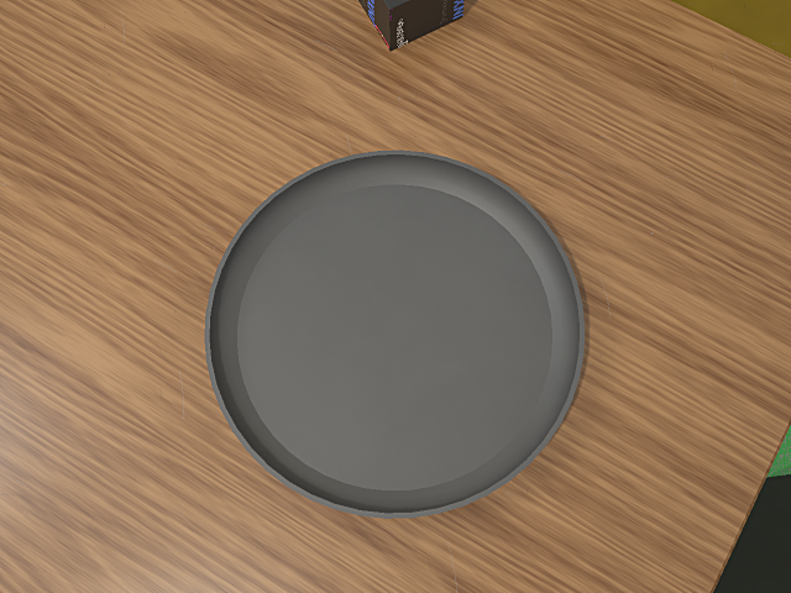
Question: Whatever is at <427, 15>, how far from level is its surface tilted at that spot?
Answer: 90 deg.

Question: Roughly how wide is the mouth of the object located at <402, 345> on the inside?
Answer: 8 inches.

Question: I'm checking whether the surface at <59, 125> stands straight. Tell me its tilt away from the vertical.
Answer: 90 deg.

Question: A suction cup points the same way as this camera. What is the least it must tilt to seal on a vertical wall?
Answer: 73 deg.

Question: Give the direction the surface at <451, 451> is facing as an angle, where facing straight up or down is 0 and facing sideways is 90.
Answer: 0 deg.

